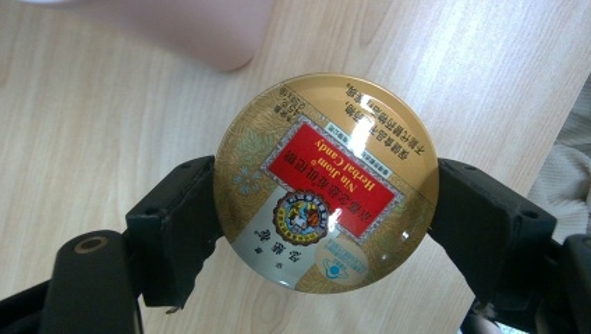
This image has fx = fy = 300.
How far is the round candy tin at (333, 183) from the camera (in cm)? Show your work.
Actual span ≈ 6.7 cm
Opposite edges: (215, 183), (438, 183)
Span in pixels = 438 - 215 = 223 px
Distance from the camera = focal length * actual span / span in pixels = 300 * 6.7 / 223 = 9.0 cm
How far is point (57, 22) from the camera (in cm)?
19.7
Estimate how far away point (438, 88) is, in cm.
17.9
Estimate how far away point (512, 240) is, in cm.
6.6
